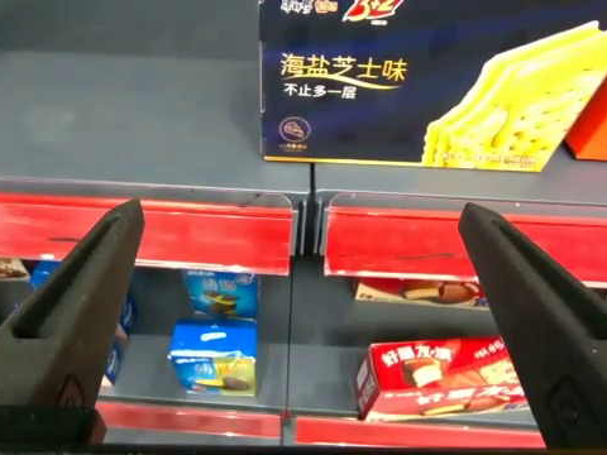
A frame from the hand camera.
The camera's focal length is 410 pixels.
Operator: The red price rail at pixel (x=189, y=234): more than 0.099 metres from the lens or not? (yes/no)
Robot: Yes
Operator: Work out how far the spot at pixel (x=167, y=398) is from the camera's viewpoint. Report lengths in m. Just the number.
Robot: 0.556
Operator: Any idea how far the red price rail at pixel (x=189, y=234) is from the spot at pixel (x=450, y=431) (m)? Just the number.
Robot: 0.486
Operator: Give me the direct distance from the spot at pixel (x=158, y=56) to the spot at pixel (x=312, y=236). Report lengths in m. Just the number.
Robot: 0.192
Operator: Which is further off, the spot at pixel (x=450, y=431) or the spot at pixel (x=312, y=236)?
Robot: spot at pixel (x=450, y=431)
